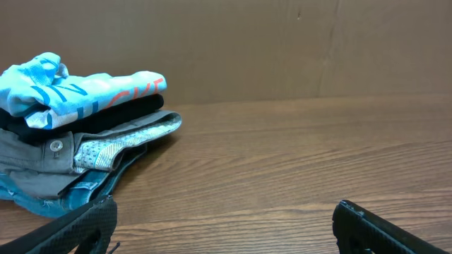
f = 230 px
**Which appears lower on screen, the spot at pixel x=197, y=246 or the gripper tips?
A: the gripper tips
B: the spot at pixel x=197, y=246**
B

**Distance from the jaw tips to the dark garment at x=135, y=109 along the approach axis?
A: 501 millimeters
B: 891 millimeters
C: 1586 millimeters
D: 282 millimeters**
D

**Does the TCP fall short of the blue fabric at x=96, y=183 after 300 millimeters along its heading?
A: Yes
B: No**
B

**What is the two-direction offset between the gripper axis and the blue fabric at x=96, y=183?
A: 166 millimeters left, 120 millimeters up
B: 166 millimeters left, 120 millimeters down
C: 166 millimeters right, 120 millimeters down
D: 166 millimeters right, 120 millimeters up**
B

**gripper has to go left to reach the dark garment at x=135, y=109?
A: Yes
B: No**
A

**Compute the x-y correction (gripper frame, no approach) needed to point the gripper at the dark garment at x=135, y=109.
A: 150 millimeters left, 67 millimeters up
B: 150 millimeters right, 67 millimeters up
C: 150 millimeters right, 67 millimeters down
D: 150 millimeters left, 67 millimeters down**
D

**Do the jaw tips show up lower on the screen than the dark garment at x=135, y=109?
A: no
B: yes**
B

